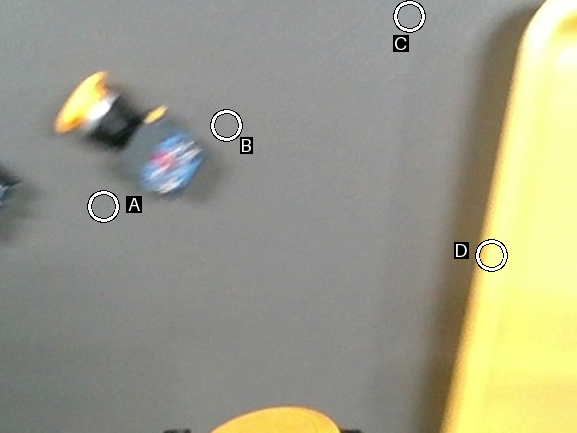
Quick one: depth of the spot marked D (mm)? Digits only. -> 378
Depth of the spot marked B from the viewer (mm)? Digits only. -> 385
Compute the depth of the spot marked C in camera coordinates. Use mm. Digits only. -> 381
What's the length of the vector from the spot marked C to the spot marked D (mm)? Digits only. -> 153
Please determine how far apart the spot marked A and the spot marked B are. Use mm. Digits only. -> 92
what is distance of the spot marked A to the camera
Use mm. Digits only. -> 387
